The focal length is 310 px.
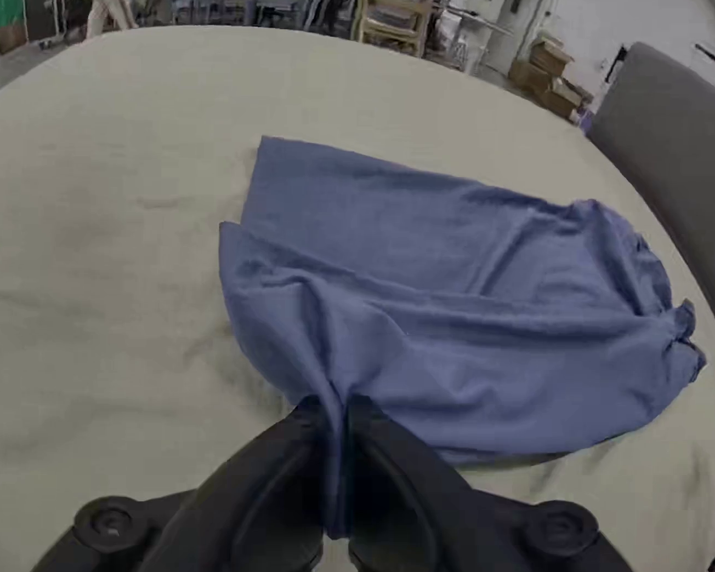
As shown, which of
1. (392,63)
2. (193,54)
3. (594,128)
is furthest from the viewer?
(594,128)

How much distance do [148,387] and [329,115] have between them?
41.3cm

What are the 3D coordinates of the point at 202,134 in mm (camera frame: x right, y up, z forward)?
(-188, 184, 319)

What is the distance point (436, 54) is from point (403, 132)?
439.7 centimetres

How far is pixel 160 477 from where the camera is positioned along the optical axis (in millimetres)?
132

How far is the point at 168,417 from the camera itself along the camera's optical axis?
0.500ft

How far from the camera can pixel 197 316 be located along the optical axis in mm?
194

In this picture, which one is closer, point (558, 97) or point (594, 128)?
point (594, 128)

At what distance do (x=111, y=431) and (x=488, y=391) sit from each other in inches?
9.08

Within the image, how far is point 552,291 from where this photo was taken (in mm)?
241

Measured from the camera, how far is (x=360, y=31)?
193.9cm

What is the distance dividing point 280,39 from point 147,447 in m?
0.985

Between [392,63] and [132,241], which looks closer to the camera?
[132,241]

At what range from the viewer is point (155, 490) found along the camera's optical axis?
0.414 feet

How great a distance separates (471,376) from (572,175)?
624mm

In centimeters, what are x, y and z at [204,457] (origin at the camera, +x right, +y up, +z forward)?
(-8.5, -9.9, 14.6)

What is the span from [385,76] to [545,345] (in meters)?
0.672

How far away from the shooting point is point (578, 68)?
13.898ft

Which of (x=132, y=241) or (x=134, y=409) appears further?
(x=132, y=241)

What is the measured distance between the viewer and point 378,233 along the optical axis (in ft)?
0.771

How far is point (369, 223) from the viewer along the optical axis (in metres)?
0.239

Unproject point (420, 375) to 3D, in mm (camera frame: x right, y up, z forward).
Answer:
(36, -51, 171)

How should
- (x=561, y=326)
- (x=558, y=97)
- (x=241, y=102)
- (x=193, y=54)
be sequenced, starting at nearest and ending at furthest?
(x=561, y=326)
(x=241, y=102)
(x=193, y=54)
(x=558, y=97)
